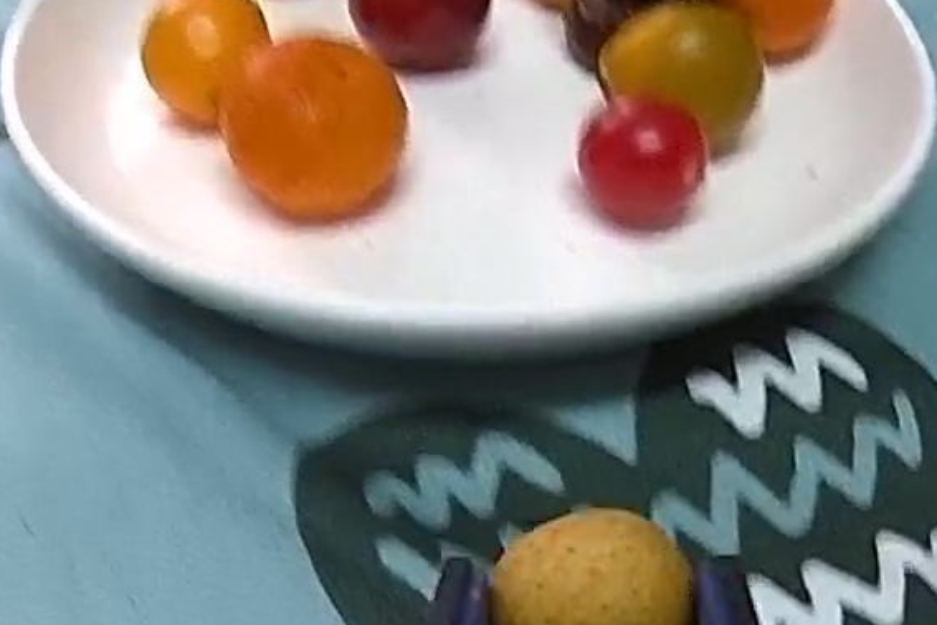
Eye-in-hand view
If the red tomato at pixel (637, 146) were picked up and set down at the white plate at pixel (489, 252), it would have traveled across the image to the left.
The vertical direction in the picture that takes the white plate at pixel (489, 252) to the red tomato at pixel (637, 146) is up.
